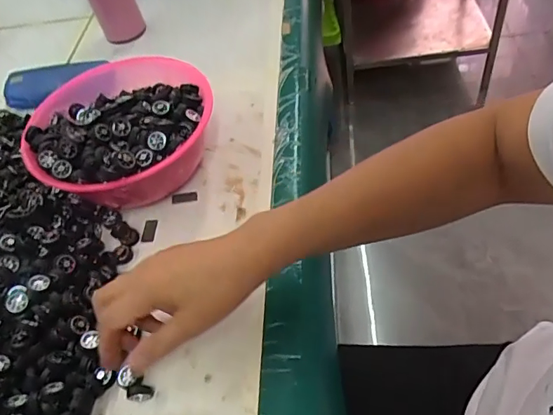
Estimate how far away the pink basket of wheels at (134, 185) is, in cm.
51.1
